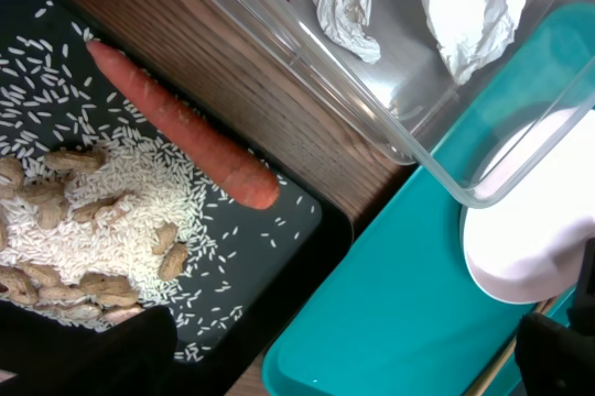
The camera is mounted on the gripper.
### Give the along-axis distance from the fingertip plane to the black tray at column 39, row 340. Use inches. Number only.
3.6

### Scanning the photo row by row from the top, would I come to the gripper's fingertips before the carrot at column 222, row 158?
no

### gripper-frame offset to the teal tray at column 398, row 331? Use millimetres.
right 49 / down 192 / forward 180

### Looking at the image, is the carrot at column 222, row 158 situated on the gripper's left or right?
left

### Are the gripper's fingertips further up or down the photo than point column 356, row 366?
up

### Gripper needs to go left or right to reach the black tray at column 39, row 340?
left

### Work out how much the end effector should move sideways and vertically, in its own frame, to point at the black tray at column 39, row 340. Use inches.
left 7.7 / down 4.3

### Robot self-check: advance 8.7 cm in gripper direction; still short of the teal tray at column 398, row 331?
yes

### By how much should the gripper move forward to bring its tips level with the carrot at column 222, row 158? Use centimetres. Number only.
12.9

